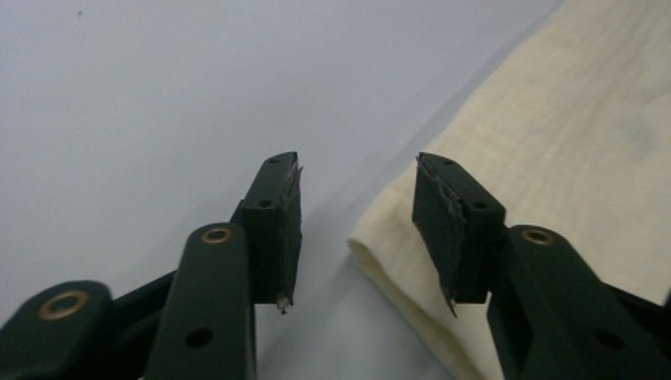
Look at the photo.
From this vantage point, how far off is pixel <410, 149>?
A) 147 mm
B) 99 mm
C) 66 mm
A
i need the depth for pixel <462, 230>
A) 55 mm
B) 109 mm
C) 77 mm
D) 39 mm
C
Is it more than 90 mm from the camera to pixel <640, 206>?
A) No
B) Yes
B
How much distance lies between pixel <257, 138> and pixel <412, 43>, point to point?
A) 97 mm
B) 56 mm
A
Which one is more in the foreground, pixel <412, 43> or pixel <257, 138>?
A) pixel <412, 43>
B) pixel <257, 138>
B
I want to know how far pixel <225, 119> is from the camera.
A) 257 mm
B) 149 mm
B
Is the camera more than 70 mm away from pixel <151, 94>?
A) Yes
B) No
A
